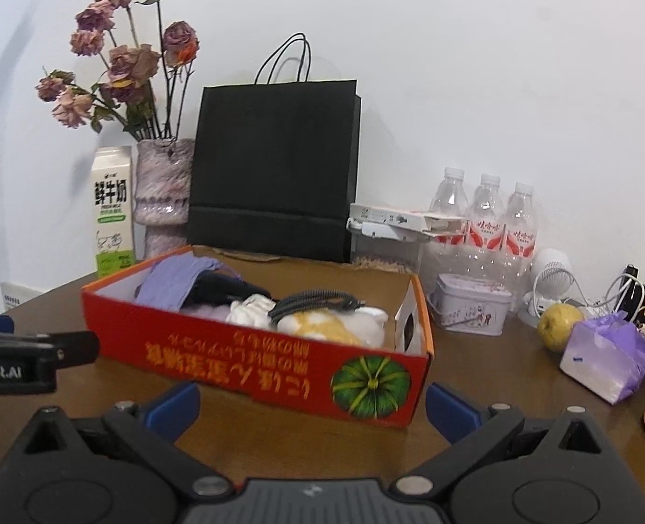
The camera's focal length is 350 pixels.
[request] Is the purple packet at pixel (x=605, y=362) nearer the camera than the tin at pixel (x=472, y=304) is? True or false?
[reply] true
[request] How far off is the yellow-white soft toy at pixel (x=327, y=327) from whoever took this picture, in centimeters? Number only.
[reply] 29.7
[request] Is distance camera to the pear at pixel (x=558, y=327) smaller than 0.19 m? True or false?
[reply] false
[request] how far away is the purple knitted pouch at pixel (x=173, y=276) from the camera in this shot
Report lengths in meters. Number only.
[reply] 0.336
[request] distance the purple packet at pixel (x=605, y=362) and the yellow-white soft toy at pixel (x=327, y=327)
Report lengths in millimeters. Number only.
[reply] 327
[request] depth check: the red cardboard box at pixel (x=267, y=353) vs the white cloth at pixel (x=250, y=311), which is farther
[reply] white cloth
